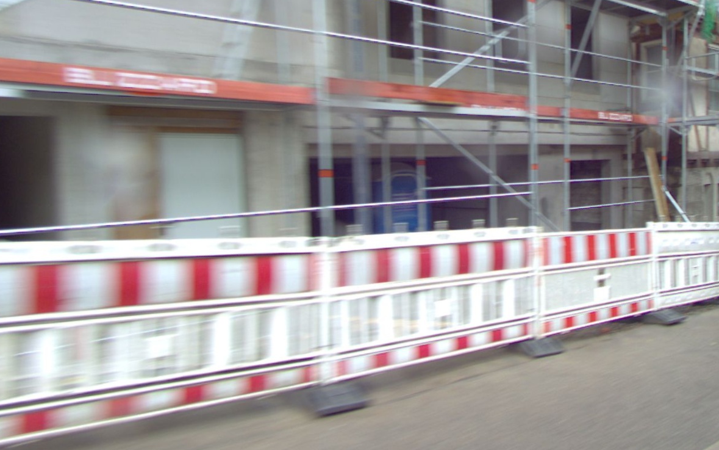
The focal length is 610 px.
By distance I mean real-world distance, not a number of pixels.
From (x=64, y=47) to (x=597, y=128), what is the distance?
973 cm

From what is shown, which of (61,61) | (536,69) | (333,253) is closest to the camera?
(61,61)

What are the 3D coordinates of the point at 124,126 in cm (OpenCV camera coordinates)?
(-249, -102, 676)

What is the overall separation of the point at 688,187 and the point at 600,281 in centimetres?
291

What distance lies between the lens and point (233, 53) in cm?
616

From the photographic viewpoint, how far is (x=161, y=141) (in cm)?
698

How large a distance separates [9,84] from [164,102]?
135cm

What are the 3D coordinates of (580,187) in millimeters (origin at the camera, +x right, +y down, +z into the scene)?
(5204, -854, 13761)

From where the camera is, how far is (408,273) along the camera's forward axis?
4588 millimetres

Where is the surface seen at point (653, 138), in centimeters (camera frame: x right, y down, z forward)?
(624, -177, 1223)

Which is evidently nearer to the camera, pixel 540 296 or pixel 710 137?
pixel 540 296

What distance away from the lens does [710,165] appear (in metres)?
12.6

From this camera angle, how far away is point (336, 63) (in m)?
6.85

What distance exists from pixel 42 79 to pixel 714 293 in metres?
7.72

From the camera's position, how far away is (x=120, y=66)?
5607 millimetres

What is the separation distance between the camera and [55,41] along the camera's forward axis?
5.29m

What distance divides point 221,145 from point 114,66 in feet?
8.80

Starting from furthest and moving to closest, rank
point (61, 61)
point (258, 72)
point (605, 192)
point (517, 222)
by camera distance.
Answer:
1. point (605, 192)
2. point (517, 222)
3. point (258, 72)
4. point (61, 61)

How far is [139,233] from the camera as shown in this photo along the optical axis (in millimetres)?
6930

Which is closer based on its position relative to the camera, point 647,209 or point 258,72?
point 258,72

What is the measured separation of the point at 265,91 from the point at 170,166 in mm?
2136

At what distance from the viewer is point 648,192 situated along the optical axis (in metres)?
12.4
